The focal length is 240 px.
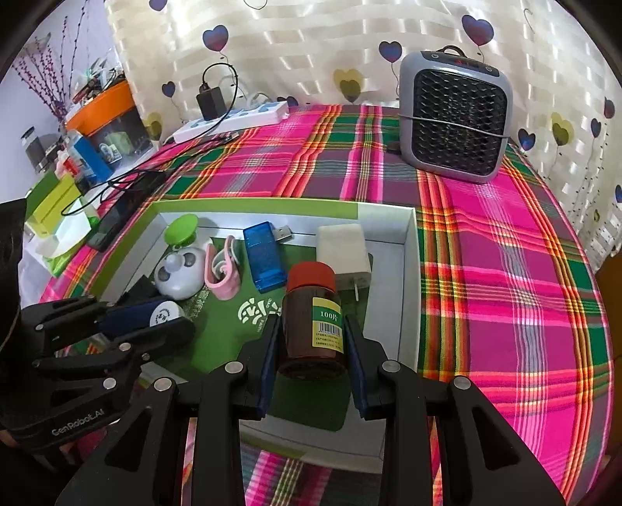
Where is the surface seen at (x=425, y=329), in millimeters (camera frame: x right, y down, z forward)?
(69, 41, 126)

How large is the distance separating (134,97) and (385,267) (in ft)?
1.977

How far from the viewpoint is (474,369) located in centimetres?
10.5

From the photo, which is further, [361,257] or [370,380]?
[361,257]

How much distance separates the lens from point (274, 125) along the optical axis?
366 mm

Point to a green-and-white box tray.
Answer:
(411, 272)

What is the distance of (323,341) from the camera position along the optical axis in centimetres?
9.3

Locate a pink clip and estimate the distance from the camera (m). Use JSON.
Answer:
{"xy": [222, 272], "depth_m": 0.158}

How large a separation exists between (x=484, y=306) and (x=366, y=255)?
0.091 metres

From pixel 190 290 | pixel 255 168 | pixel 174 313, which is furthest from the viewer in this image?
pixel 255 168

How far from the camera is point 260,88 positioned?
0.406 m

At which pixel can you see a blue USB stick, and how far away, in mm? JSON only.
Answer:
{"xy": [266, 258], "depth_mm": 155}

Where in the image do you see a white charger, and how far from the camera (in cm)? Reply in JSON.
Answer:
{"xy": [343, 244], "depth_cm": 14.8}

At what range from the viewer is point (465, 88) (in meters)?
0.134

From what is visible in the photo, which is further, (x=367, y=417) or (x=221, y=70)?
(x=221, y=70)

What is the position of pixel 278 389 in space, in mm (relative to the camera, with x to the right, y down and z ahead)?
(-17, 70, 117)

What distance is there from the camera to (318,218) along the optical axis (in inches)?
6.60

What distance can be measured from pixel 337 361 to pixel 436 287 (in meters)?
0.091

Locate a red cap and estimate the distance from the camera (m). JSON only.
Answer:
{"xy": [311, 277], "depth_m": 0.118}

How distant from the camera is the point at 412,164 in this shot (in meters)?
0.221

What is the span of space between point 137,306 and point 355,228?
0.157 meters

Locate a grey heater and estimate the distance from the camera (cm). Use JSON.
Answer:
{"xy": [455, 117], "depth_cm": 15.9}

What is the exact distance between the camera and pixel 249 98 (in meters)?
0.378
